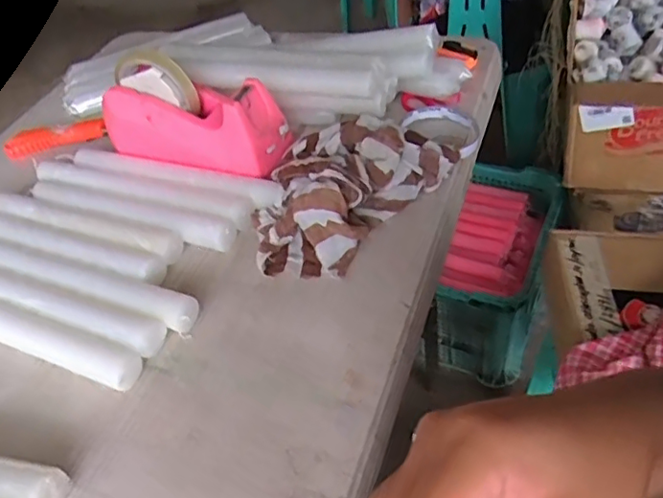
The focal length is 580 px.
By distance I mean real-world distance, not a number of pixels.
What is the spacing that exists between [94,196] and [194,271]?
0.504 feet

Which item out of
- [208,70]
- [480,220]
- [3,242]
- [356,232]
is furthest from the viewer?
[480,220]

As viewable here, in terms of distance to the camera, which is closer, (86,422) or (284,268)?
(86,422)

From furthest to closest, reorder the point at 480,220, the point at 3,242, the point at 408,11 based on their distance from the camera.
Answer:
the point at 408,11
the point at 480,220
the point at 3,242

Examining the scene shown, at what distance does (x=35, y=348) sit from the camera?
0.461 m

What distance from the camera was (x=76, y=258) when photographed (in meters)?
0.511

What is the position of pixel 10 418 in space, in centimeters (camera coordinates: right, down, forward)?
(-23.9, 12.6, 43.4)

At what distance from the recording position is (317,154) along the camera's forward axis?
0.560 m

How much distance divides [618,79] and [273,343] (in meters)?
0.770

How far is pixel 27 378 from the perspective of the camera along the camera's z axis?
1.502 feet

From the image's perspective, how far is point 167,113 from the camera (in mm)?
564

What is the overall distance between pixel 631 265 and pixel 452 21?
24.67 inches

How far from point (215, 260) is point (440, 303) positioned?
62.6 centimetres

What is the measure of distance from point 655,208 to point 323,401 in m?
0.854

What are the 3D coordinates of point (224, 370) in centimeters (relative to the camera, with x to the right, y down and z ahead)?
(-8.0, 9.1, 43.8)

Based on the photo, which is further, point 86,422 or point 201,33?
point 201,33

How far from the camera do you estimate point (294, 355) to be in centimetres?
43.9

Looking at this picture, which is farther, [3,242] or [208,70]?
[208,70]

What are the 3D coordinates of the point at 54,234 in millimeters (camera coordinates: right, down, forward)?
(-260, -14, 546)

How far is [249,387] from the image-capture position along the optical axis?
427 mm

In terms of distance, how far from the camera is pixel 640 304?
27.38 inches

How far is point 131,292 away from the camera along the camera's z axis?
46.8cm

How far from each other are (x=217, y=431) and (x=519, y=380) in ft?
3.059
